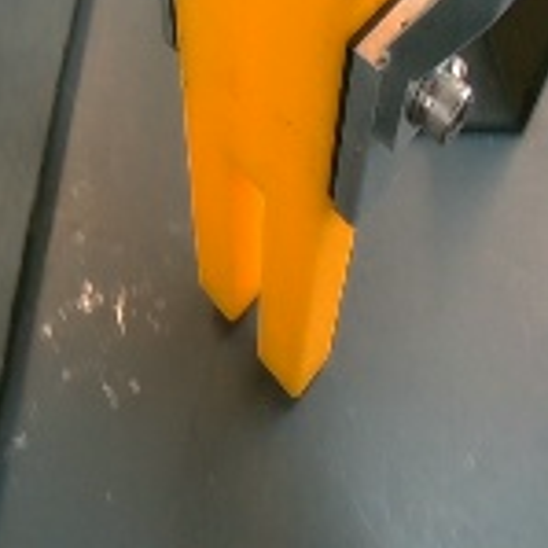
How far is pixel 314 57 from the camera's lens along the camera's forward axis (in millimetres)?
121

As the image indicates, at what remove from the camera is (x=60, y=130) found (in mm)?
267

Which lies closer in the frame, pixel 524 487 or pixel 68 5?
pixel 524 487

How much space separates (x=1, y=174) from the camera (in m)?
0.228

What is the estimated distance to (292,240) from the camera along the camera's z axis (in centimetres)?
16.9

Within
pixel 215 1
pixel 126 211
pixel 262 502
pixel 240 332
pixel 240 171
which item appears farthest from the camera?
pixel 126 211

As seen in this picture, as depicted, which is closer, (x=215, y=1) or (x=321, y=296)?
(x=215, y=1)

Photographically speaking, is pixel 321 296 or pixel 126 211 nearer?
pixel 321 296

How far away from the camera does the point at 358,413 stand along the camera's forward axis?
0.719 ft

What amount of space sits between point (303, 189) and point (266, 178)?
0.55 inches

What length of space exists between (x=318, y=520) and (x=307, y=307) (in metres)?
0.059

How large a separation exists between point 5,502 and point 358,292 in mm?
145

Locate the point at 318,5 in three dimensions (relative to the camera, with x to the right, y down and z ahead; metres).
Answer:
(0.009, -0.040, 0.112)

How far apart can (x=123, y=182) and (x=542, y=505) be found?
0.192 meters

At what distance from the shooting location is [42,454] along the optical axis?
0.207 metres

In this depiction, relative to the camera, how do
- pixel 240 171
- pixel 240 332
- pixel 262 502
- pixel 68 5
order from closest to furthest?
pixel 240 171
pixel 262 502
pixel 240 332
pixel 68 5

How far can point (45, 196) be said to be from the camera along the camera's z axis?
25.1 centimetres

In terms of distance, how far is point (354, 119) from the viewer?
0.124 meters

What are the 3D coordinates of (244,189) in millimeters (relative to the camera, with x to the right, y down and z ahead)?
(-10, -21, 186)

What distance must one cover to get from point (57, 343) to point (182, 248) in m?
0.058

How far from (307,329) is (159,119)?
0.124 meters

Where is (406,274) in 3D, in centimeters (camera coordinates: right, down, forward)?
(5.5, 0.0, 24.4)

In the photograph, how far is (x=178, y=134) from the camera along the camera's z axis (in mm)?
269
